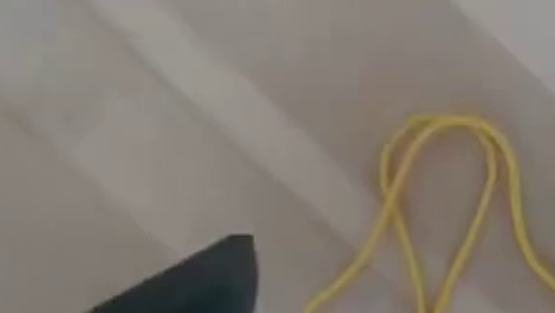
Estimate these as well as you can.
Which lies at a shorter distance from the camera: the surface at (224,110) or the surface at (146,287)? Answer in JSON.
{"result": "surface at (146,287)"}

What's the camera depth reading for the surface at (491,245) in mm? Answer in JSON.
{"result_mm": 144}

Between the surface at (214,99) and the surface at (491,245), what's the distance in mm? Answer in JSON.
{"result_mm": 77}

how far away is the surface at (93,135) from the camera in this shot
Give it in mm. Answer in JSON.
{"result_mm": 165}

What's the distance from my viewpoint to the surface at (36,203) in mm? Answer in JSON.
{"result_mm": 170}

I'd like to know the distance between the surface at (196,177) and the surface at (146,287). Give it in mm. Answer in JSON.
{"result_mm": 74}

